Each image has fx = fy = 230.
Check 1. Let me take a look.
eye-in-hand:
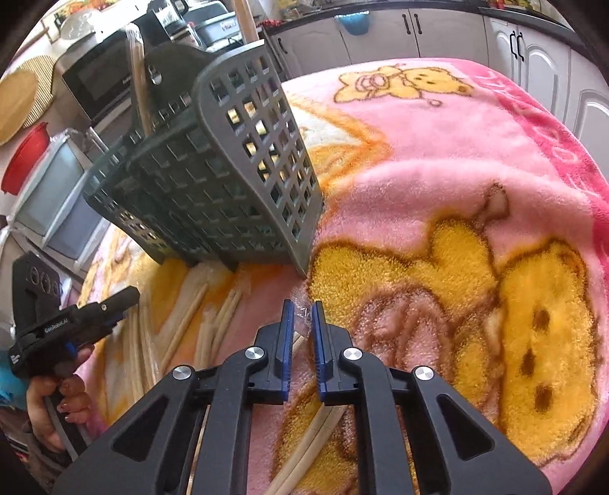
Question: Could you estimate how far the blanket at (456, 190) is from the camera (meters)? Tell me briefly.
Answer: Somewhere near 0.125 meters.

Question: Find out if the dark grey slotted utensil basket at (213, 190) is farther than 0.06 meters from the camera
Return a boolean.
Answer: True

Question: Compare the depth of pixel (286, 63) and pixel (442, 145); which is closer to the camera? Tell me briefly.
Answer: Pixel (442, 145), I think.

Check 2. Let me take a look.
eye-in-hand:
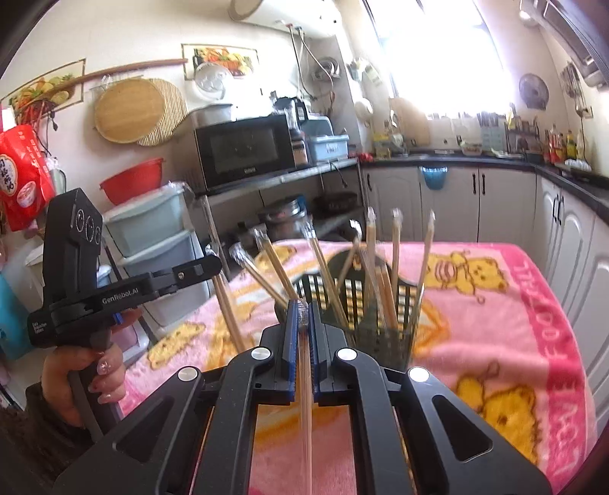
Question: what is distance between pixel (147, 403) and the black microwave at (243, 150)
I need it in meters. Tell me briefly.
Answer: About 0.939 meters, straight-line.

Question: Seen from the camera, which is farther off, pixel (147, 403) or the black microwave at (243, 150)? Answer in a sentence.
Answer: I think the black microwave at (243, 150).

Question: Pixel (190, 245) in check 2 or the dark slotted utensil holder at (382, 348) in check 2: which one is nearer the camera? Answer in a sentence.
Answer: The closer one is the dark slotted utensil holder at (382, 348) in check 2.

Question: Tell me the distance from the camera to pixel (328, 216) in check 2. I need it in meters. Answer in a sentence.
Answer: The depth is 1.519 meters.

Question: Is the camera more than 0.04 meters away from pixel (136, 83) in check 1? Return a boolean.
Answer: True

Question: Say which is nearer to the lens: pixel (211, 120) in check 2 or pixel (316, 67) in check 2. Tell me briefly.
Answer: pixel (211, 120) in check 2

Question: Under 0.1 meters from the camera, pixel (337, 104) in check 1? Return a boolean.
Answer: False

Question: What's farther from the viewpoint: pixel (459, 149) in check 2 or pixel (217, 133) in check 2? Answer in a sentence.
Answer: The more distant is pixel (459, 149) in check 2.

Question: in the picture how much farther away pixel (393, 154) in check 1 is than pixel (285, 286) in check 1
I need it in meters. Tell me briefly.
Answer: About 0.029 meters.

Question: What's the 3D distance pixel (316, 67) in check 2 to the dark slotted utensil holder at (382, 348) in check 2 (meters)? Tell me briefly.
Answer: Straight line: 2.067 meters.

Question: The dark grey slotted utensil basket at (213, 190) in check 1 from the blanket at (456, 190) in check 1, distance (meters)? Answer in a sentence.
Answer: It's about 0.144 meters.

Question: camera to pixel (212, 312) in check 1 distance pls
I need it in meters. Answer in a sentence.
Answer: I'd say 0.153 meters.

